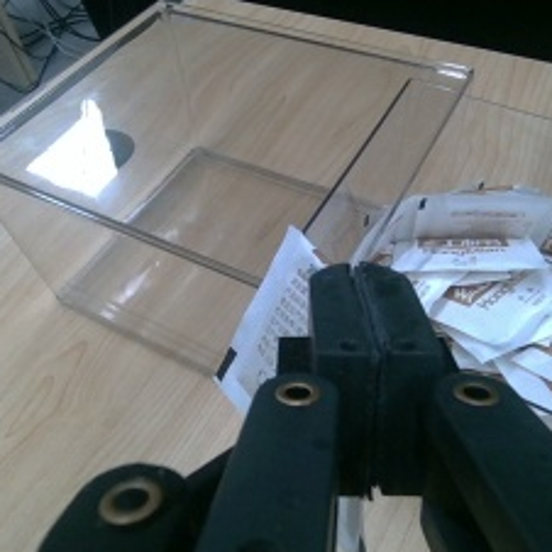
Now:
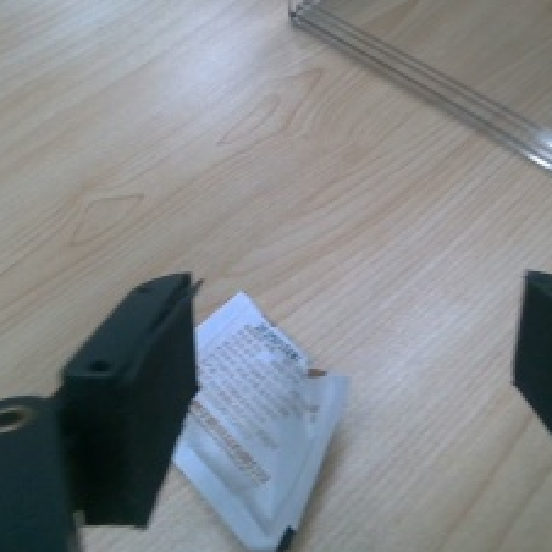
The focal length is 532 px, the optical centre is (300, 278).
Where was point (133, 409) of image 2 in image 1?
on the gripper
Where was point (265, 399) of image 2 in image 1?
out of view
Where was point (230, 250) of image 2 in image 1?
[19, 537]
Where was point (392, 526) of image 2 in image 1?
out of view
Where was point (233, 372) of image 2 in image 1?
out of view
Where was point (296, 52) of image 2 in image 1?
[65, 329]
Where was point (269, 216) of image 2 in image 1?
[49, 496]
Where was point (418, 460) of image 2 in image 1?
out of view
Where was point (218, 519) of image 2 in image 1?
out of view
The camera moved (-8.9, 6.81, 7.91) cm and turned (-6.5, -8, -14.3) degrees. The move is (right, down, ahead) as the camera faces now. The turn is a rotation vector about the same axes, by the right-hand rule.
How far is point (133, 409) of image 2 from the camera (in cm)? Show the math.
Match in image 1: it moves with the camera, so can't triangulate
Estimated depth ≈ 7.0 cm
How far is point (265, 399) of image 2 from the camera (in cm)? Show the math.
Match in image 1: out of view, so can't triangulate
Estimated depth ≈ 15.0 cm
